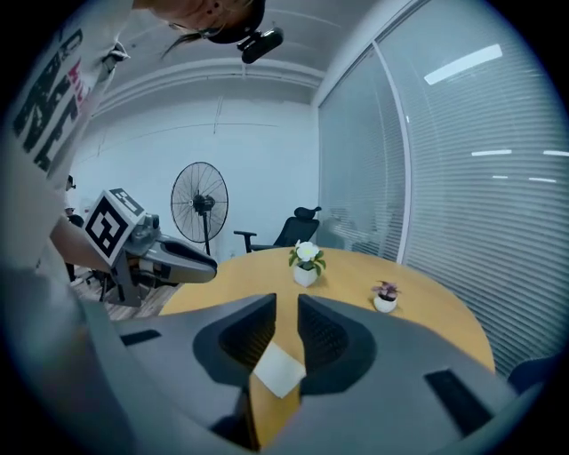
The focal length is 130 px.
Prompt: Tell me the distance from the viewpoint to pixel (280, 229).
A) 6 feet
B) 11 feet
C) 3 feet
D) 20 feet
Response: A)

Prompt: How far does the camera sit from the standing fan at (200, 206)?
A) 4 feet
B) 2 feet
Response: A)

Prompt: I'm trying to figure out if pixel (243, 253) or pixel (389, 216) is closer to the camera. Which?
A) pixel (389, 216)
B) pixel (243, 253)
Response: A)

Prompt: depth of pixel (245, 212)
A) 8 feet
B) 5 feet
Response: B)

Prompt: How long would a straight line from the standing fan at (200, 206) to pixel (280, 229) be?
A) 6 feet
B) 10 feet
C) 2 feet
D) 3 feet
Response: D)

